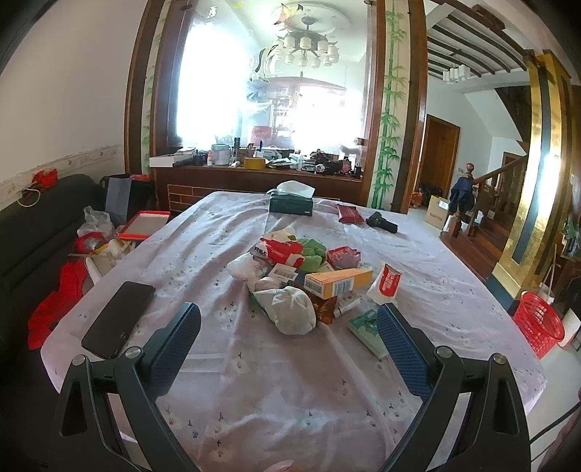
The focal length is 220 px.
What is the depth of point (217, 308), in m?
0.327
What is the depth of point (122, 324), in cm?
24.8
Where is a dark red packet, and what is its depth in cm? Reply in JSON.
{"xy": [348, 214], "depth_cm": 76.0}
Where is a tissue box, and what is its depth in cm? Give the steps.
Location: (289, 203)
Endpoints: (269, 201), (312, 206)
Size in pixels = sqrt((312 - 269)**2 + (206 - 201)**2) = 43 px
Real size ~ 14.2 cm
Distance from the camera = focal length * real size / size in pixels = 220 * 14.2 / 43 = 72.7 cm
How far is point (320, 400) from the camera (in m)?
0.205
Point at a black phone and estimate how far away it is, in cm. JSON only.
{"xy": [112, 336], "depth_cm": 22.3}
